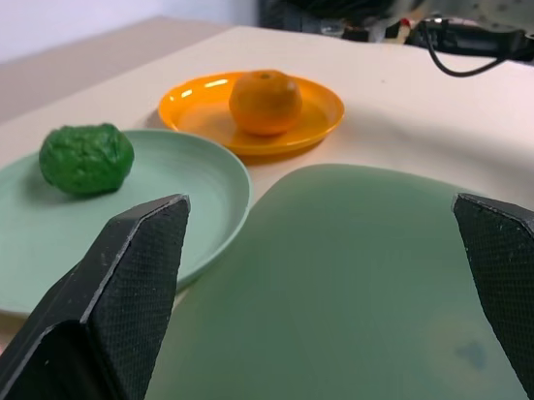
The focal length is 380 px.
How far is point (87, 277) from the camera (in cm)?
6.2
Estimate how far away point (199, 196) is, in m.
0.299
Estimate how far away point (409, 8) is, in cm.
29.4
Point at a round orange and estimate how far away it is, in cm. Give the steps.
Location: (265, 102)
Opposite edges: (229, 103), (302, 103)
Apparent span = 302 - 229 = 73 px
Actual span ≈ 7.2 cm
Depth = focal length * actual span / apparent span = 380 * 7.2 / 73 = 37.5 cm
